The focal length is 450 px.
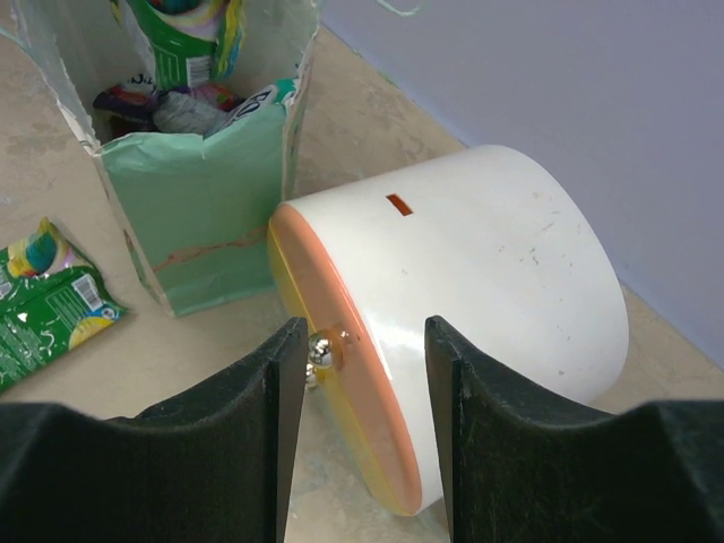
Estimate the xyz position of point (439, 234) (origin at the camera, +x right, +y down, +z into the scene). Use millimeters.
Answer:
(41, -25, 258)

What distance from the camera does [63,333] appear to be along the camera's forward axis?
410mm

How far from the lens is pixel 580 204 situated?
1.820 ft

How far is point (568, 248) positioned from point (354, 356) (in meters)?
0.15

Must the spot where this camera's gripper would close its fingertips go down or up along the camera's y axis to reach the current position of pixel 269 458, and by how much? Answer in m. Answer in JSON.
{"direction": "down", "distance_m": 0.021}

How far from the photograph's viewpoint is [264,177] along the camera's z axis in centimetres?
29.7

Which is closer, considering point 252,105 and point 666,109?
point 252,105

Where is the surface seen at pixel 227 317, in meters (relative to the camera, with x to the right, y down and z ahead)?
(-0.149, 0.042, 0.466)

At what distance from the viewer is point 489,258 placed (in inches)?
10.11

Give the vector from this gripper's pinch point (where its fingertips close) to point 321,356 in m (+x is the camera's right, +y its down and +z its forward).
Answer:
(-0.026, 0.030, 0.109)

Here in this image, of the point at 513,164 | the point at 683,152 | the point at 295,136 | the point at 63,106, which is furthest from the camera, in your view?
the point at 683,152

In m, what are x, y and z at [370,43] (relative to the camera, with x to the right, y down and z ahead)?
(0.001, -0.327, 0.617)

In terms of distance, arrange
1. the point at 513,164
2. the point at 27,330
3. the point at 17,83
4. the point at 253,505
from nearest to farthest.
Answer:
the point at 253,505, the point at 513,164, the point at 27,330, the point at 17,83

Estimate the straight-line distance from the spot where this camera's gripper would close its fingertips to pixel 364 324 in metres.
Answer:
0.08

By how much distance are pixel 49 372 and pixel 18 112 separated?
12.09 inches

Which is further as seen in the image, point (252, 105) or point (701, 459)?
point (252, 105)

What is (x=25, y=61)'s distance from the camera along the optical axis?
1.722ft

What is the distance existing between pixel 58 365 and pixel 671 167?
2.105ft

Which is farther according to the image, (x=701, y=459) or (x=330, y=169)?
(x=330, y=169)

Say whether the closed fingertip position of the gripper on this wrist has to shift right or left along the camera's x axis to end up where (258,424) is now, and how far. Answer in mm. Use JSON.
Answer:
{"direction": "left", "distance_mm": 19}

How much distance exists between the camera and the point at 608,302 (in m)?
0.27

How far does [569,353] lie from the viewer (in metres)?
0.26

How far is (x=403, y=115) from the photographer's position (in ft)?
1.97

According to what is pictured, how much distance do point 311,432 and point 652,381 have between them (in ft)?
1.35

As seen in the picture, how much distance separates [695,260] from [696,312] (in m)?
0.08

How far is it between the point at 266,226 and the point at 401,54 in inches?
14.64

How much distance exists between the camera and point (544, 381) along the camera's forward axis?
258 millimetres
